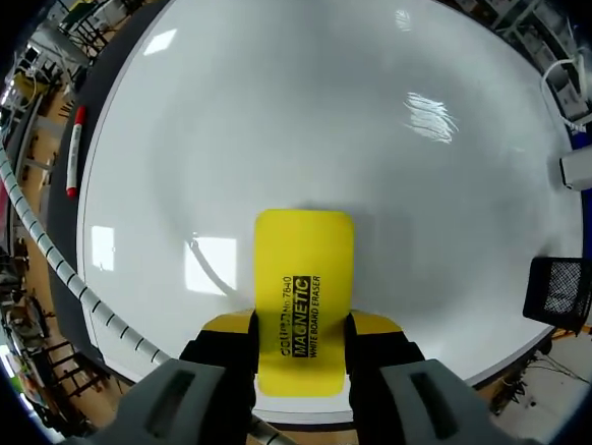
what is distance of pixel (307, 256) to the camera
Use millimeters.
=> about 93 mm
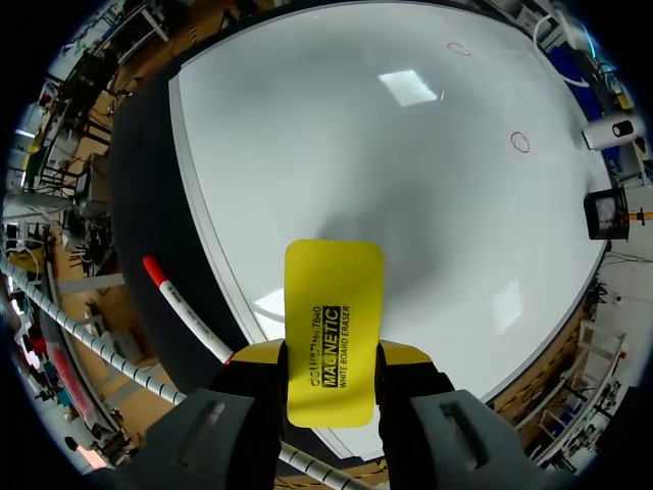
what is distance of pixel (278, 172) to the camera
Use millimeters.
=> about 164 mm
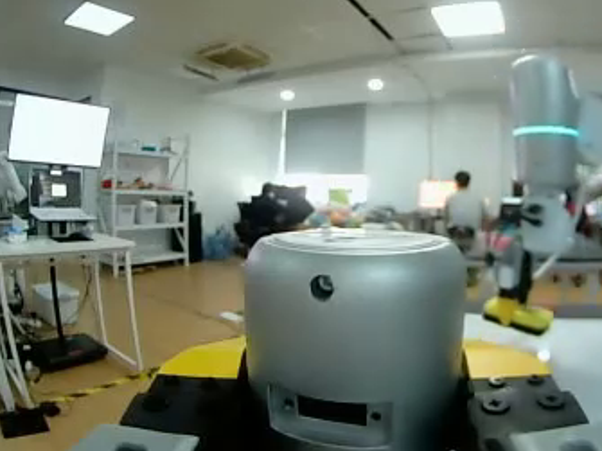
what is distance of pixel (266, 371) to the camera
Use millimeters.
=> about 81 mm
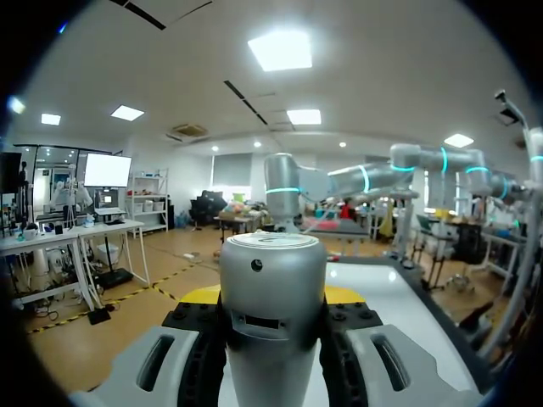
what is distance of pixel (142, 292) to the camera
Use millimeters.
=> about 1410 mm
